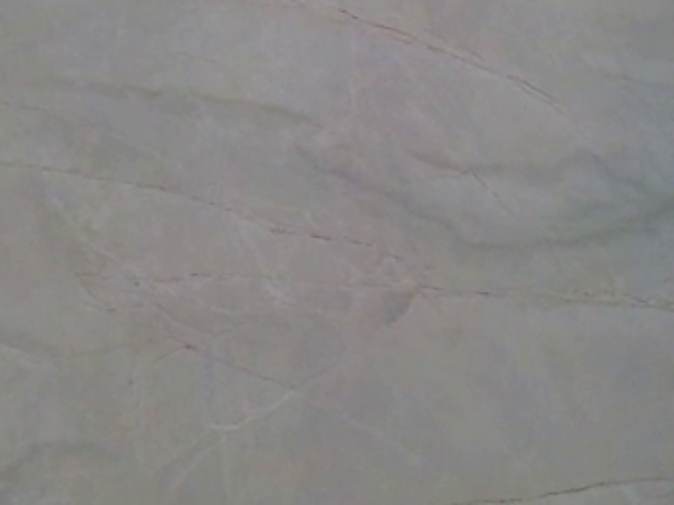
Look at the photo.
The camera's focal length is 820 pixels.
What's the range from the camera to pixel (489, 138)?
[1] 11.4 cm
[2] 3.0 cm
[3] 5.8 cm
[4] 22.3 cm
4
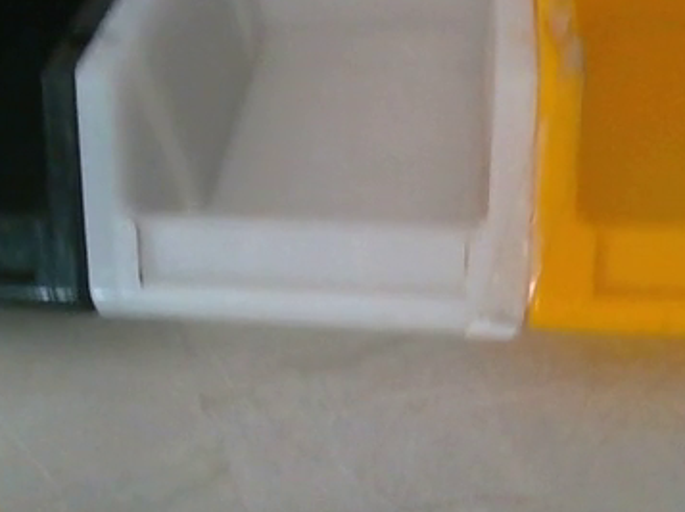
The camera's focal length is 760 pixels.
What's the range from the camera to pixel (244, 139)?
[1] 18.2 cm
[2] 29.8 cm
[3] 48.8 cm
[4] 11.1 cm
2
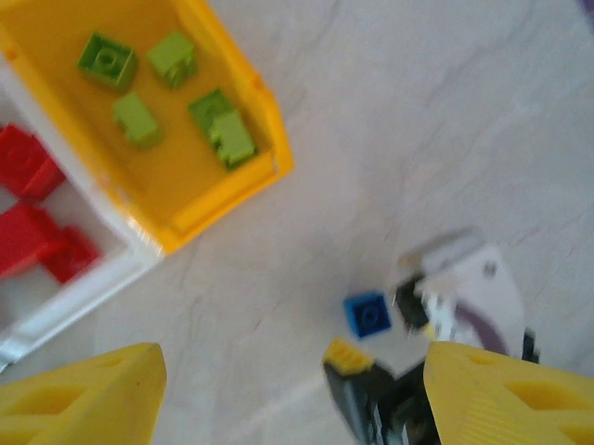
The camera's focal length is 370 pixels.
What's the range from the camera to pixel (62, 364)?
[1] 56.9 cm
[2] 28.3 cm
2
